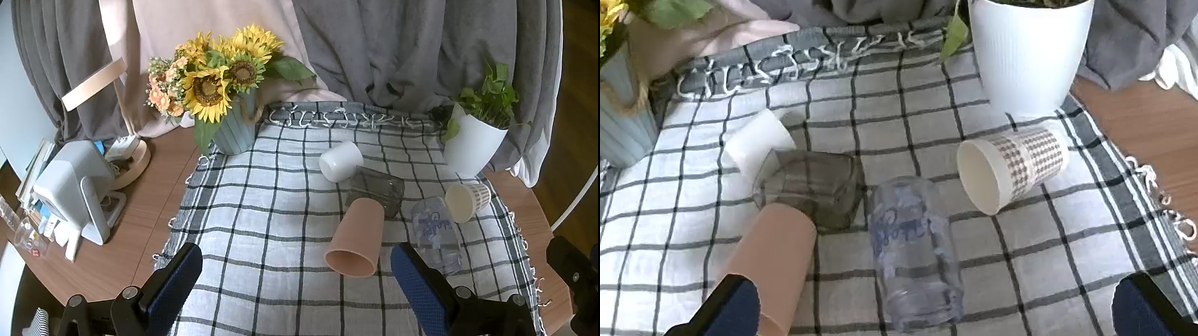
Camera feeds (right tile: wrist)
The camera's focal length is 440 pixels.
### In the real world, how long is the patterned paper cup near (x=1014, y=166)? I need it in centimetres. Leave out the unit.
10.9

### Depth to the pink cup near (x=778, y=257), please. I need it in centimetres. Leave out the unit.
33.4

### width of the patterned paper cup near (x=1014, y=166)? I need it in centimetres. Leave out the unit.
6.1

